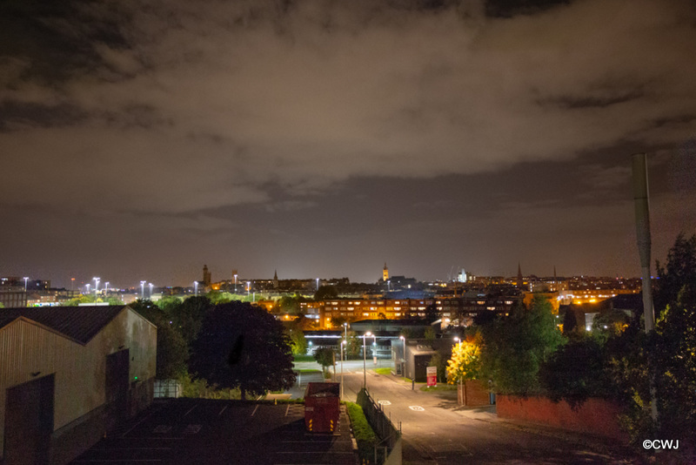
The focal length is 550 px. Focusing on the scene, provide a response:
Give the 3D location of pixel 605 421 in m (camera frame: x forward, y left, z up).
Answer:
(24.56, -11.61, -8.48)

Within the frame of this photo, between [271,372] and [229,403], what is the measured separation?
3.24 m

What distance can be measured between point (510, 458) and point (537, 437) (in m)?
5.09

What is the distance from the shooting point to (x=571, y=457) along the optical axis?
2111 cm

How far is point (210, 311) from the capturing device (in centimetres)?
3831

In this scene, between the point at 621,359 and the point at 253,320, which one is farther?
the point at 253,320

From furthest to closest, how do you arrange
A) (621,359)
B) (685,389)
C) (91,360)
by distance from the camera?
(91,360) → (621,359) → (685,389)

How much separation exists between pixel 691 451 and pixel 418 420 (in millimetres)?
19333

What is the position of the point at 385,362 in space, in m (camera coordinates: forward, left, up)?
(74.69, -5.18, -17.80)

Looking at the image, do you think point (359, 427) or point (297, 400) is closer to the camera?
point (359, 427)

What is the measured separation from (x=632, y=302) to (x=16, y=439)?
69560mm

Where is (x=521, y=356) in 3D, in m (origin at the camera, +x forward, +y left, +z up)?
(31.39, -9.98, -7.13)

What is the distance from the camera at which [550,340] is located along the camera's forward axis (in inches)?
1270

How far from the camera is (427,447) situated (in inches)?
947

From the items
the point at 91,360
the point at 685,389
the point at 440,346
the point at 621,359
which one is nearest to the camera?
the point at 685,389

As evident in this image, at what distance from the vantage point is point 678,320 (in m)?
15.3

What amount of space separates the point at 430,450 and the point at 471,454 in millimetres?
1854

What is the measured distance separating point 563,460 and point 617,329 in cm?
964

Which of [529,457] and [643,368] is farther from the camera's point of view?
[529,457]

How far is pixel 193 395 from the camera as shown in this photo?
4269 centimetres

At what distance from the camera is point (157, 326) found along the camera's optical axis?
132 ft

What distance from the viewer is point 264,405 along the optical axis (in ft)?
114

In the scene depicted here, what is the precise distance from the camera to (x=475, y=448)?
76.6ft
